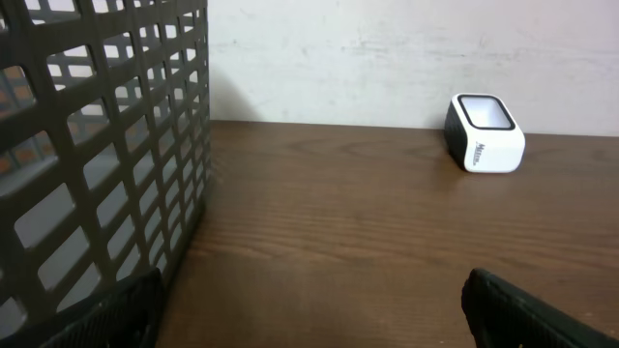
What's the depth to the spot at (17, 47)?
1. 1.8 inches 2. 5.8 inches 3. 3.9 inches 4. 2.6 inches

3. 3.9 inches

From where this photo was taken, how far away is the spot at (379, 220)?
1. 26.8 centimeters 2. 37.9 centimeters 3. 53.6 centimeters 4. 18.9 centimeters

2. 37.9 centimeters

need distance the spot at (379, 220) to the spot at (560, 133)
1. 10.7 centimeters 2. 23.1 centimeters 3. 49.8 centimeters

3. 49.8 centimeters

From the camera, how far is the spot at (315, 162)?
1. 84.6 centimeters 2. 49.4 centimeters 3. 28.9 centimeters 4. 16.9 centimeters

2. 49.4 centimeters

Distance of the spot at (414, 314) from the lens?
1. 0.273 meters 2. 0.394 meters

1. 0.273 meters

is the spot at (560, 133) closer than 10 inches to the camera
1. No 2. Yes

1. No

